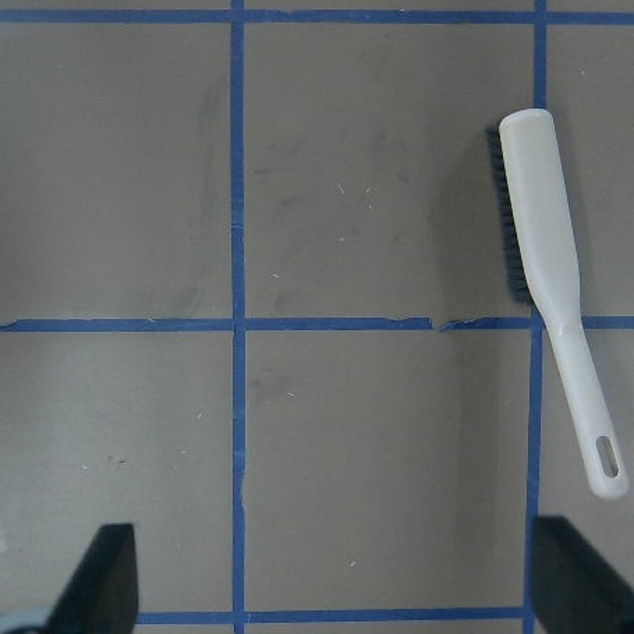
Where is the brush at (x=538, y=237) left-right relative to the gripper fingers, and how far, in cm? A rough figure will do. Best guess: 17 cm to the right.
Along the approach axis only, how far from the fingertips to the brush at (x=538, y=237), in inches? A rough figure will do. 12 in along the approach axis.
